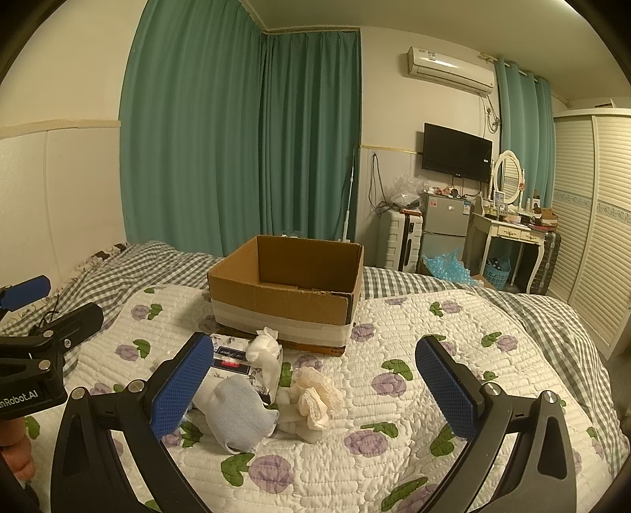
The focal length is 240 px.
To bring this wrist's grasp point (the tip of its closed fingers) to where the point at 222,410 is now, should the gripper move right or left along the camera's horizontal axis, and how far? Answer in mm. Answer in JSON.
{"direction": "left", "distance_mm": 90}

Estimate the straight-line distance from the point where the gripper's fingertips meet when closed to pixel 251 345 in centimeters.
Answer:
17.0

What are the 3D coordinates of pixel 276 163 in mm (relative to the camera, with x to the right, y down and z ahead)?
(-340, -876, 1972)

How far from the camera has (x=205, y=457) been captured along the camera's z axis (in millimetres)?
175

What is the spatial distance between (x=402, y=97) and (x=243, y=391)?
227.2cm

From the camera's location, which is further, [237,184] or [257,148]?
[257,148]

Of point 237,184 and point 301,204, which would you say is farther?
point 301,204

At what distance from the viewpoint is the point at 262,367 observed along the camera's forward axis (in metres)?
0.253

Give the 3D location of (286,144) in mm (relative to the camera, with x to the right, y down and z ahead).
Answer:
(-246, -1039, 1916)

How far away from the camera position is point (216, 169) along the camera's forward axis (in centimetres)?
133.1

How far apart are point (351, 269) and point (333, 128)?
183.9 centimetres

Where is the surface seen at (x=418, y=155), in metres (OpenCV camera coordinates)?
(0.876, -0.928, 1.792)

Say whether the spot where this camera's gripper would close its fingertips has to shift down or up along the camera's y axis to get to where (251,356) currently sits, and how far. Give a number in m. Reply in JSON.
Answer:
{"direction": "down", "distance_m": 0.069}

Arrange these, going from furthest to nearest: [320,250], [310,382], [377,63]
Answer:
[377,63]
[320,250]
[310,382]

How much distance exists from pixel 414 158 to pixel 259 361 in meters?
2.060

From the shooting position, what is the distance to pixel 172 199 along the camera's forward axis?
0.983 metres

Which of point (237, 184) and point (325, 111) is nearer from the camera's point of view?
point (237, 184)

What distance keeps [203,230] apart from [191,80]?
0.866 meters

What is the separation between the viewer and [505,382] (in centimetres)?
21.5

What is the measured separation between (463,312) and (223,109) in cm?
162.6

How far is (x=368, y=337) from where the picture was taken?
14.37 inches

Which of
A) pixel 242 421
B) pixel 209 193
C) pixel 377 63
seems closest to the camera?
pixel 242 421

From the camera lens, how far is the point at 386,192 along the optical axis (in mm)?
1950

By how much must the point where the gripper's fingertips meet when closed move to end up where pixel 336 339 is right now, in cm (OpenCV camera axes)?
(2.7, 6.5, 18.8)

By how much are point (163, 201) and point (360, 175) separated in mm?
1557

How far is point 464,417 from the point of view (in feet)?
0.183

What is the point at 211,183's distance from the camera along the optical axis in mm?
1301
